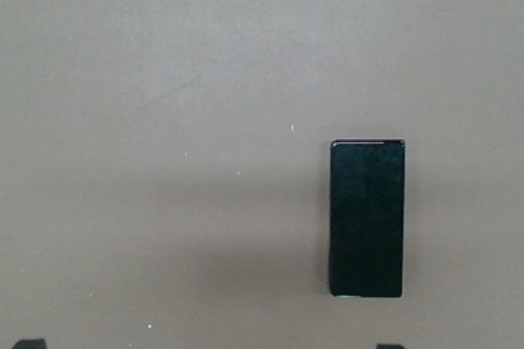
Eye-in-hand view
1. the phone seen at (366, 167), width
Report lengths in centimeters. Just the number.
7.0
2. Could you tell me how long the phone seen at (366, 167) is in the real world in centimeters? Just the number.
15.5
